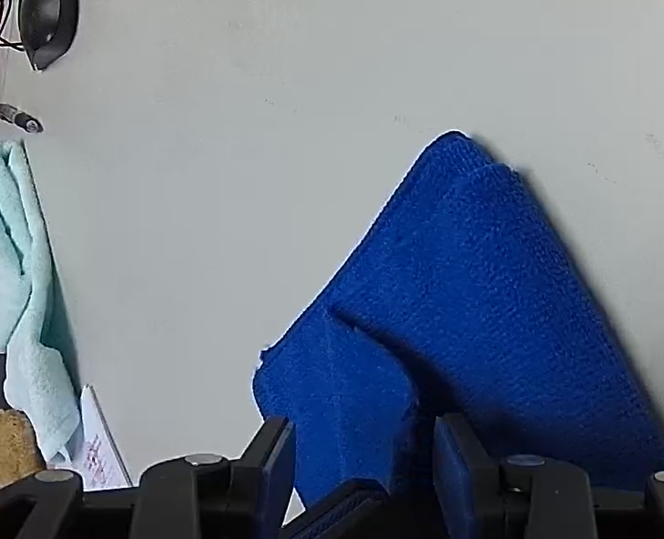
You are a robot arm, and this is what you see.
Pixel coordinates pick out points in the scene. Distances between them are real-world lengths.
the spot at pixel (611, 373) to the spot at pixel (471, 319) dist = 4.2 centimeters
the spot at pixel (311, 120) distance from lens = 24.6 centimeters
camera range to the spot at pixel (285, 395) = 26.6 centimeters
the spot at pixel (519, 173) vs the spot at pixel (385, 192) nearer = The spot at pixel (519, 173)
